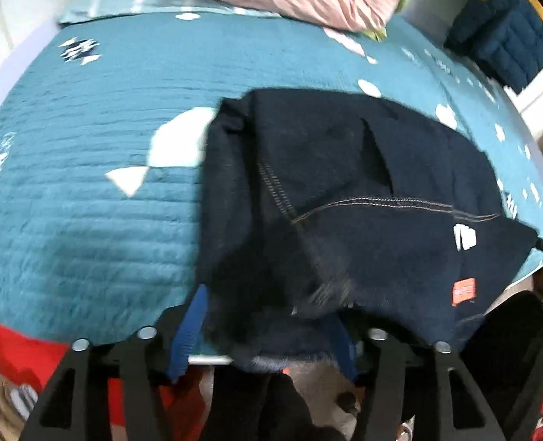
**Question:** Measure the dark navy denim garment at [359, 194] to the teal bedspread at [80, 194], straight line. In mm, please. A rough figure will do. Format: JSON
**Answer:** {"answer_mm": 233}

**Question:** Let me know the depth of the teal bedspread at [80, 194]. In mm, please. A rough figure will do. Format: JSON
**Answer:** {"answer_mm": 159}

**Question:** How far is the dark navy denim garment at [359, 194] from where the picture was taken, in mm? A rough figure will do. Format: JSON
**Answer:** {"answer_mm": 165}

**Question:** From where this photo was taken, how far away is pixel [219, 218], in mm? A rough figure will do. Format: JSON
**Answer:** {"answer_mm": 169}

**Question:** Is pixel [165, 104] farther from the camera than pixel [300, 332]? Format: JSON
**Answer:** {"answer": true}

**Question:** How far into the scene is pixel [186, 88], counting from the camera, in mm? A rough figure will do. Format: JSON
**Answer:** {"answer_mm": 227}

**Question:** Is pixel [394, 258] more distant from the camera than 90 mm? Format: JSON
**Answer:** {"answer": true}

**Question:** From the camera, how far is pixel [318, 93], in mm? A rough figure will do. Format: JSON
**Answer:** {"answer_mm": 213}

